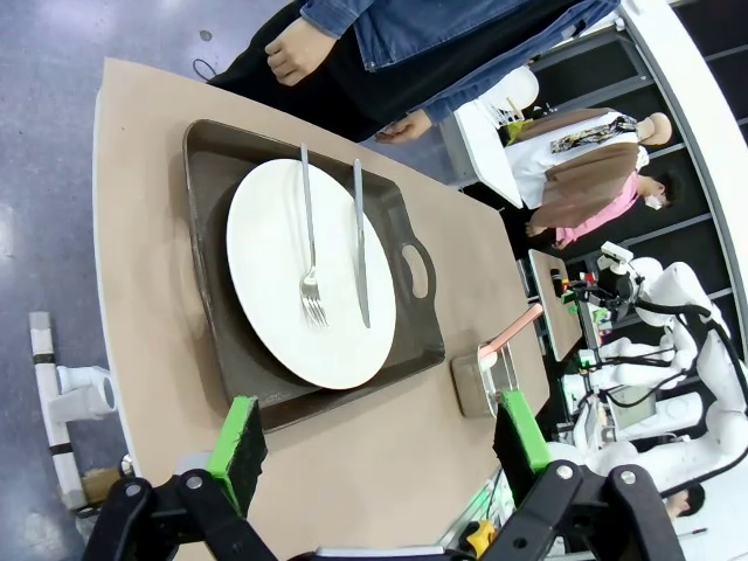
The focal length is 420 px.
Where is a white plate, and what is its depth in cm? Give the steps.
Position in the image: (341, 355)
Opposite edges: (257, 167), (364, 381)
Size in pixels = sqrt((364 - 257)^2 + (381 - 167)^2) = 239 px
Physical size: about 25.0 cm
Distance = focal length * physical size / size in pixels = 420 * 25.0 / 239 = 43.9 cm
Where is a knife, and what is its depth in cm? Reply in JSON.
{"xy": [357, 163], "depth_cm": 53.7}
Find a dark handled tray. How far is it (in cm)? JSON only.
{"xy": [222, 152], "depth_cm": 39.7}
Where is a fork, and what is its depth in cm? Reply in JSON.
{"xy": [310, 291], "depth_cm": 43.4}
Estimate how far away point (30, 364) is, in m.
0.824
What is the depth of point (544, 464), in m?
0.107
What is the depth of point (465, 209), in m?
0.978
